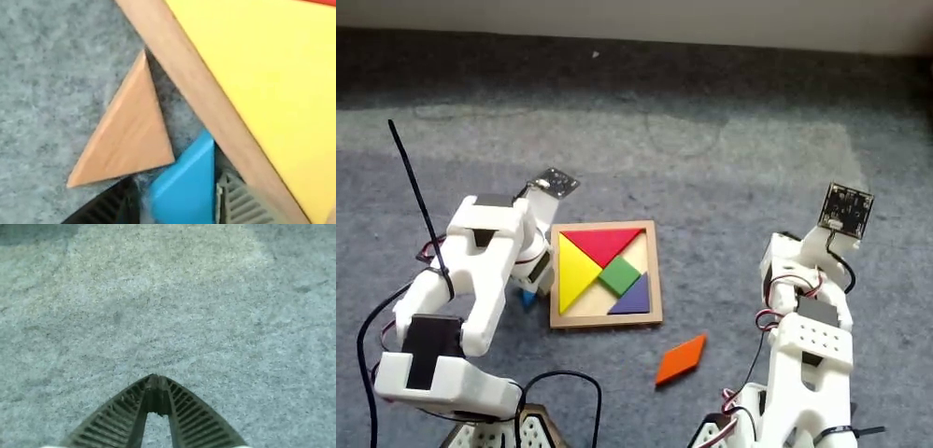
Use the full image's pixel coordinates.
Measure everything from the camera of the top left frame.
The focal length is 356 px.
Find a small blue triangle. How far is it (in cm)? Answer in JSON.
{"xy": [183, 196], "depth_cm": 11.1}
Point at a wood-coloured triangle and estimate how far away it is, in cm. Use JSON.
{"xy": [127, 137], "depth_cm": 10.1}
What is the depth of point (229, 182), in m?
0.114
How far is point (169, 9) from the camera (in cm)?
8.5
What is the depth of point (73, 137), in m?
0.111
